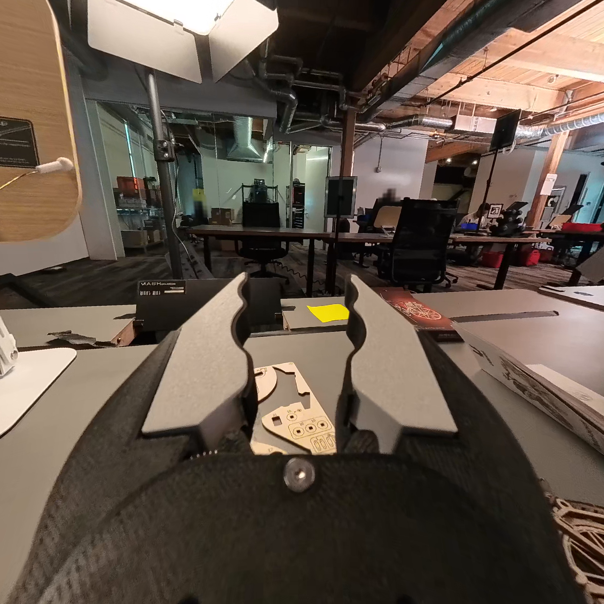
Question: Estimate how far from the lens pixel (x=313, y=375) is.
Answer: I'd estimate 0.294 metres.

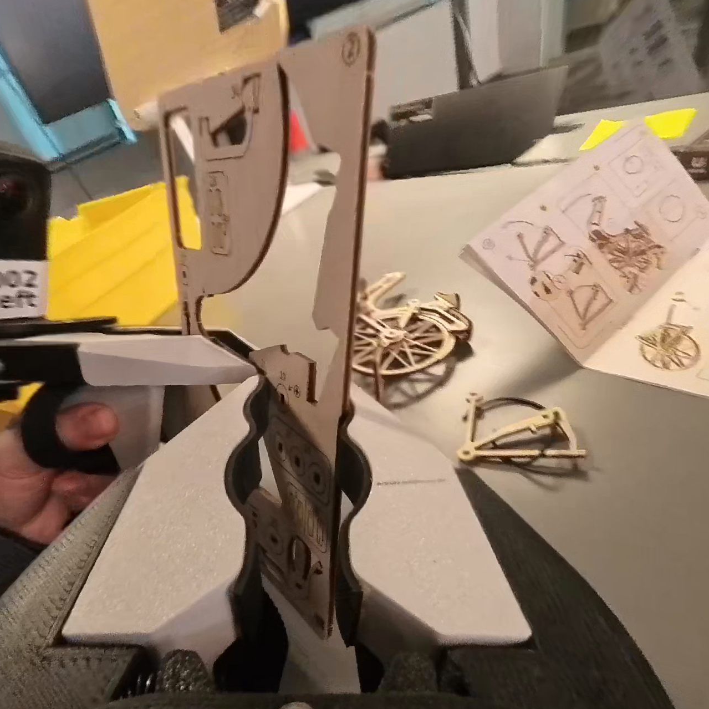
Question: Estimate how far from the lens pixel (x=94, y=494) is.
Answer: I'd estimate 0.191 metres.

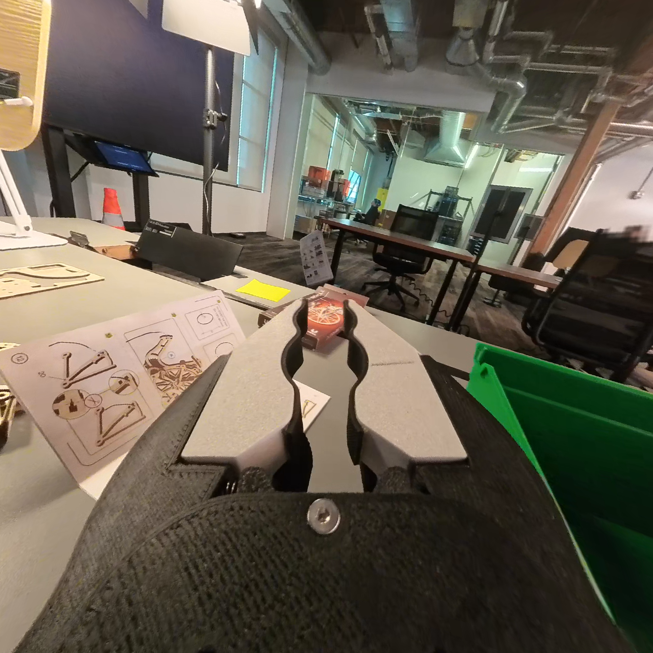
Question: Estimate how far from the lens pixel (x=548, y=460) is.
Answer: I'd estimate 0.206 metres.

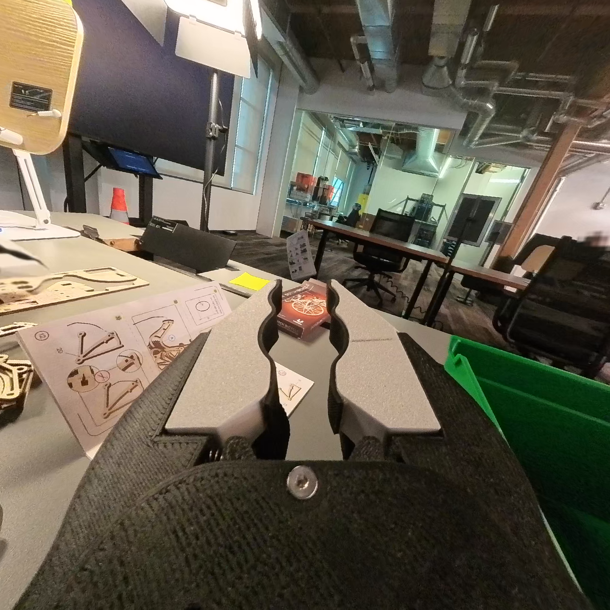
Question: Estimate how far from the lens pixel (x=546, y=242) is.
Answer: I'd estimate 1.872 metres.

